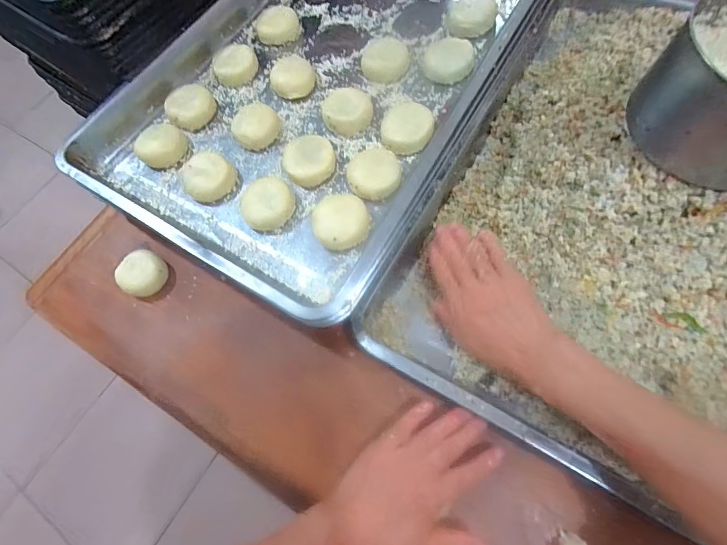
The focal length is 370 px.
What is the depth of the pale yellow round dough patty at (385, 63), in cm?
47.5
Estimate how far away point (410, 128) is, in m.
0.425
